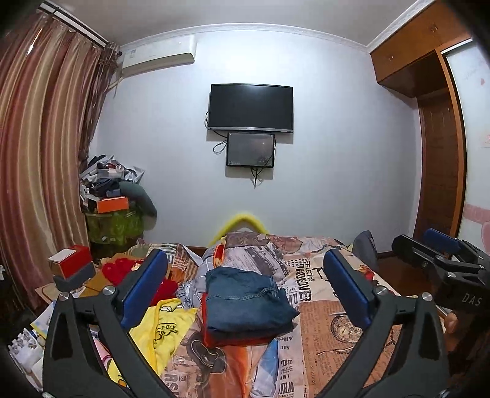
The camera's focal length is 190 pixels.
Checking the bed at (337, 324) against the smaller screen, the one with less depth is the bed.
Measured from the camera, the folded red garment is 38.8 cm away.
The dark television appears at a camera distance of 149.7 cm.
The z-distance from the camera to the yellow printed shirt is 39.6 cm.
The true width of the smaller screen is 40.7 cm.
